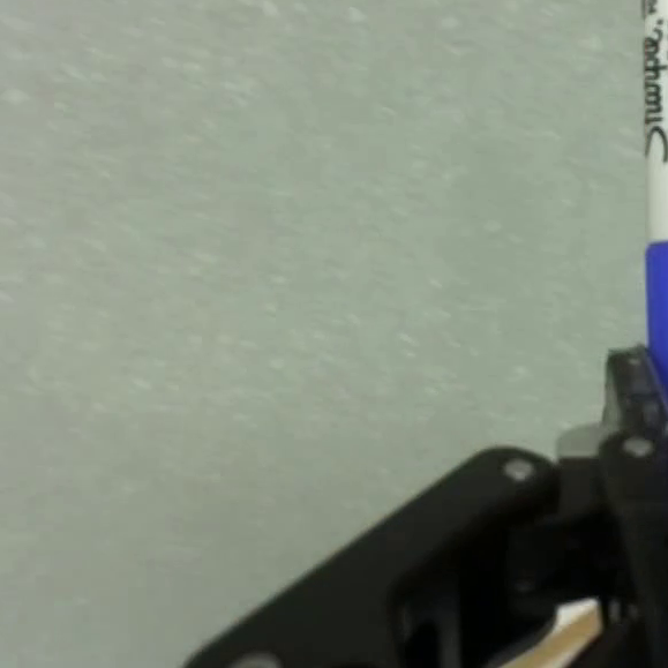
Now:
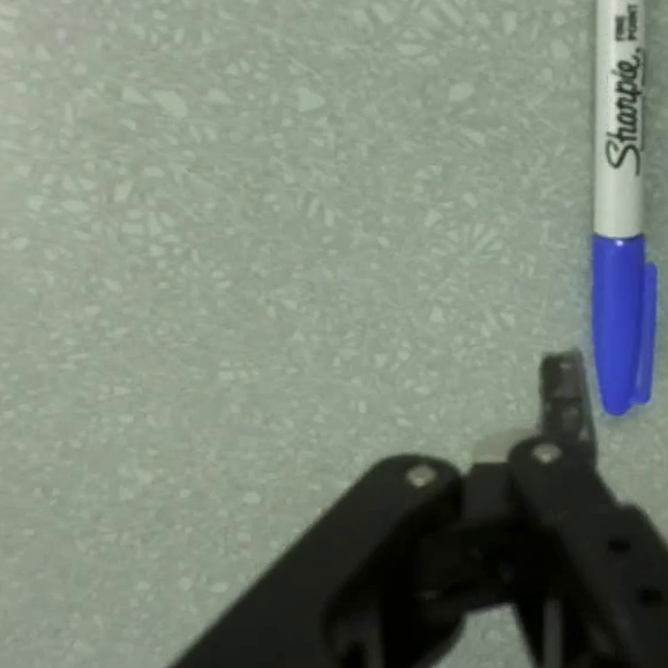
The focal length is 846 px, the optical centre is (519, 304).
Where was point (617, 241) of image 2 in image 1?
moved
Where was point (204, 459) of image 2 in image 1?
[249, 257]
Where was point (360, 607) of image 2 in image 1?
on the gripper
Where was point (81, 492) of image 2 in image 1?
[159, 274]
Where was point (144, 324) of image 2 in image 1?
[224, 159]
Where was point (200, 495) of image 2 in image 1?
[242, 282]
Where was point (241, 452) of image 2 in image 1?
[275, 253]
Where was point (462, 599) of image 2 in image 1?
on the gripper
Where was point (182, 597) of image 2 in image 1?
[217, 357]
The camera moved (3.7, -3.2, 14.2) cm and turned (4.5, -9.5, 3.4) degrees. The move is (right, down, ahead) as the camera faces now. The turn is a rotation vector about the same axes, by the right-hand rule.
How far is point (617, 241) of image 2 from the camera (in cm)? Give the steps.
In image 1: it moved, so can't triangulate
Depth by eye ≈ 21.5 cm
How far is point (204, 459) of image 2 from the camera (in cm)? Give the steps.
In image 1: (249, 257)
Lens distortion: small
Without the rotation = (249, 257) rotated by (-4.5, 9.5, -3.4) degrees = (397, 336)
Parallax in x = 397 − 204 = 193 px
Pixels from centre = 397 − 519 = -122 px
Depth = (focal length × move right − pixels from centre × move ahead) ÷ parallax = (846 × 3.7 − (-122) × 14.2) ÷ 193 = (3130.2 − (-1732.4)) ÷ 193 = 4862.6 ÷ 193 = 25.2 cm
